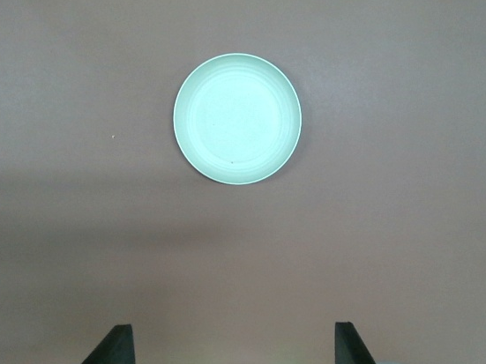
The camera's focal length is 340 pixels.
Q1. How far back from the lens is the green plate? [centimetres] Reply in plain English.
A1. I'd estimate 61.8 centimeters.

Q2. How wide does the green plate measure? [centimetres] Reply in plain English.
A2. Close to 22.7 centimeters.

